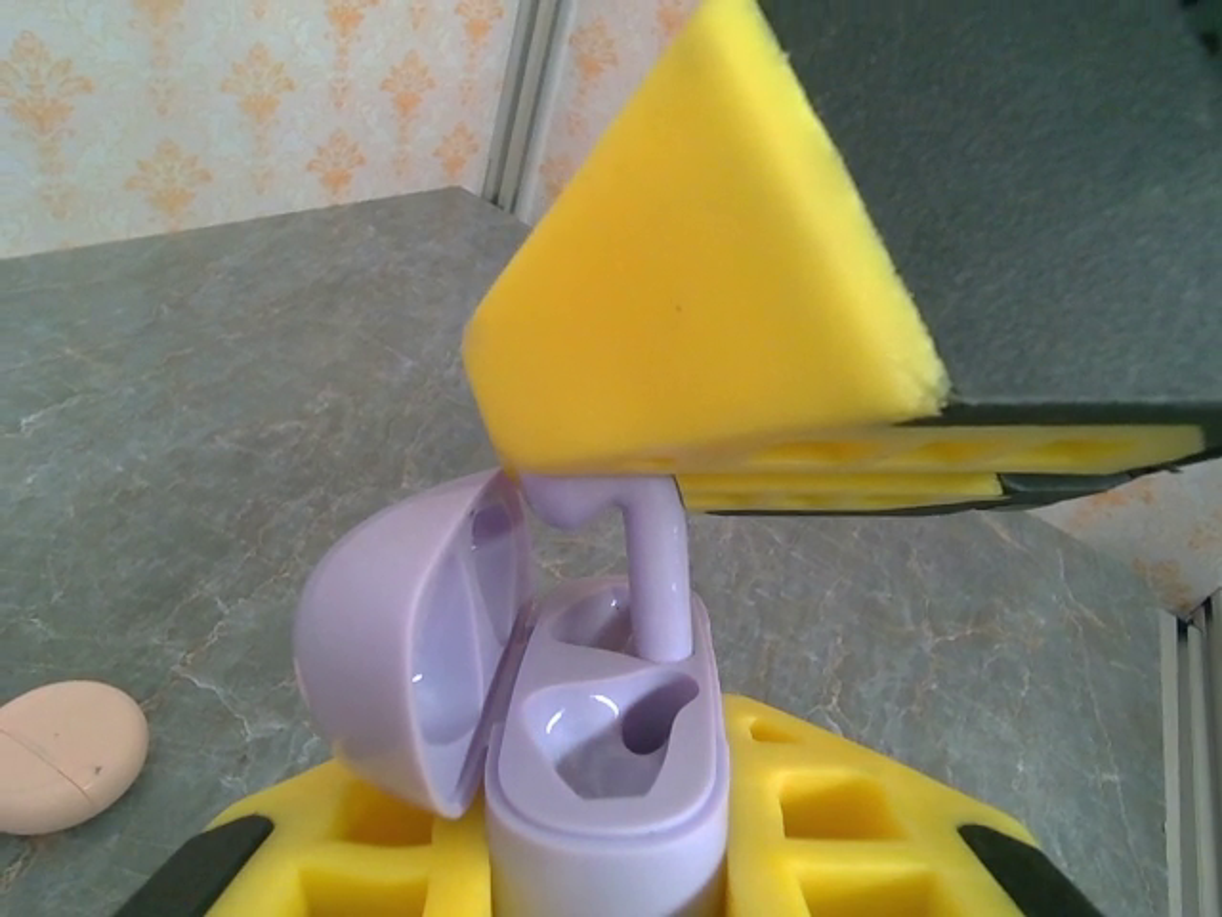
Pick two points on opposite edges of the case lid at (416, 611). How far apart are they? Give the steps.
Physical span ≈ 2.9 cm
Edges: (364, 776), (458, 481)
Span in the image = √((458 - 364)² + (776 - 481)²) = 310 px
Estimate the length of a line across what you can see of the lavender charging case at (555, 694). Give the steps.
Physical span ≈ 3.7 cm
Edges: (304, 694), (718, 694)
Span in the image = 718 - 304 = 414 px
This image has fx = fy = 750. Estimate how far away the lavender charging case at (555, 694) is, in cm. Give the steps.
Distance from the camera = focal length × physical span / span in the image = 750 × 3.7 / 414 = 6.7 cm
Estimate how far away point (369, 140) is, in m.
0.643
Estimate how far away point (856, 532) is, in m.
0.491
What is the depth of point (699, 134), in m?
0.055
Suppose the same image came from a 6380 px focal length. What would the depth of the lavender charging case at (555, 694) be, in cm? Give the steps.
Distance from the camera = focal length × physical span / span in the image = 6380 × 3.7 / 414 = 57.0 cm
